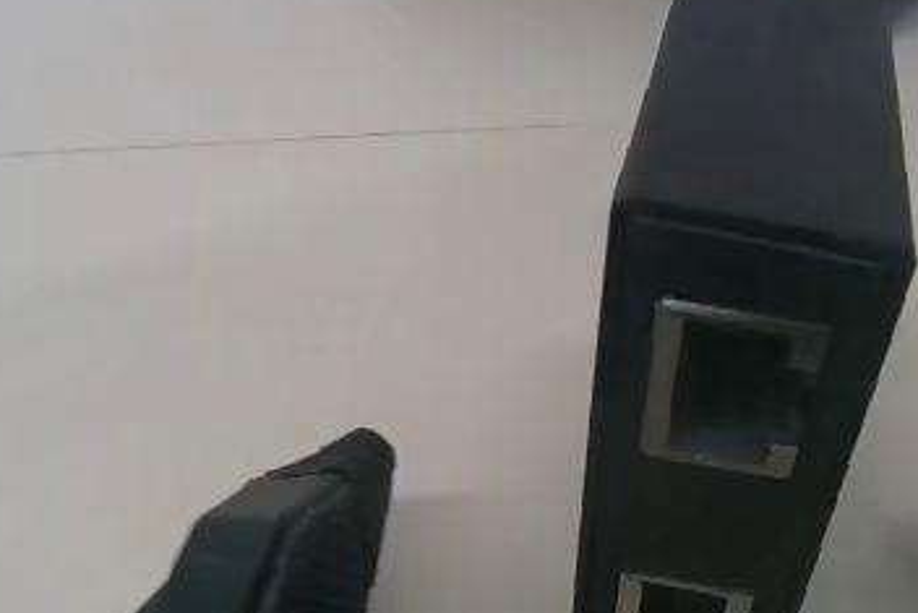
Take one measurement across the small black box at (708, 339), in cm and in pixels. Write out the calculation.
Real size ~ 1.9 cm
Endpoints: (602, 321), (877, 368)
Size in the image = sqrt((877 - 602)**2 + (368 - 321)**2) = 279 px
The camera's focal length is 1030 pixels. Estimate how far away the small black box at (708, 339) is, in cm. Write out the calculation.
Depth = focal length * real size / size in the image = 1030 * 1.9 / 279 = 7.0 cm
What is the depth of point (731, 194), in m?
0.070
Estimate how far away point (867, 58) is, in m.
0.092
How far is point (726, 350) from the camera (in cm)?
7.2
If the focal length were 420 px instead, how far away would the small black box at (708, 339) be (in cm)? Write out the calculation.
Depth = focal length * real size / size in the image = 420 * 1.9 / 279 = 2.9 cm
